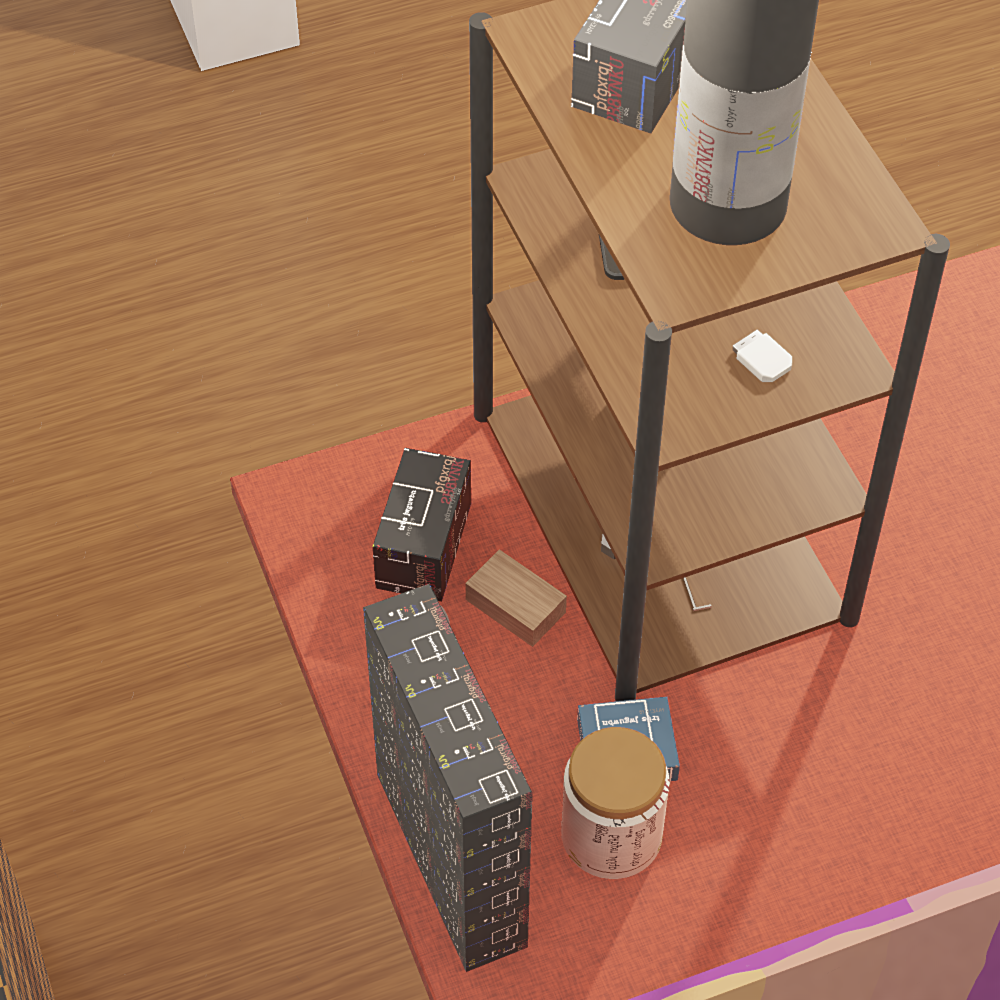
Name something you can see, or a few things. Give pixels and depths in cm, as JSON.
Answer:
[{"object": "block", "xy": [515, 598], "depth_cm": 209.1}, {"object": "box", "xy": [422, 522], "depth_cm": 208.7}]

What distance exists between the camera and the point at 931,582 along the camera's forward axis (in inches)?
84.08

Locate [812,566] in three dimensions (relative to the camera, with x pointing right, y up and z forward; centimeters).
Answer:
(29.0, -6.2, 213.6)

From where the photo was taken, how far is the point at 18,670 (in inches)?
117.31

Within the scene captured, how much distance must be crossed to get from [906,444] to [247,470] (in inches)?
47.03

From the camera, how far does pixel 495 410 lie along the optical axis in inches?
88.24

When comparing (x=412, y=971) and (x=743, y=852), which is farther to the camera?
(x=412, y=971)

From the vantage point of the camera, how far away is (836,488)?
1.980 metres

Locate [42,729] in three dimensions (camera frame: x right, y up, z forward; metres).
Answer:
(-0.581, -0.292, 2.929)

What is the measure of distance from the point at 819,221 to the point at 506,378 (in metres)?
1.571

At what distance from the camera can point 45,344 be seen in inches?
129.69

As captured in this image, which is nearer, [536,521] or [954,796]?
[954,796]

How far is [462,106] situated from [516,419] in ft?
4.724

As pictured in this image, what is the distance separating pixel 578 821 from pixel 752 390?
1.257 feet

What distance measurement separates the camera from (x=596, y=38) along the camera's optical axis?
1716 millimetres

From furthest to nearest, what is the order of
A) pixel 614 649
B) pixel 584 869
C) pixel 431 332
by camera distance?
pixel 431 332
pixel 614 649
pixel 584 869

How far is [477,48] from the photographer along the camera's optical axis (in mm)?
1841

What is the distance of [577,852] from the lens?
6.369 feet
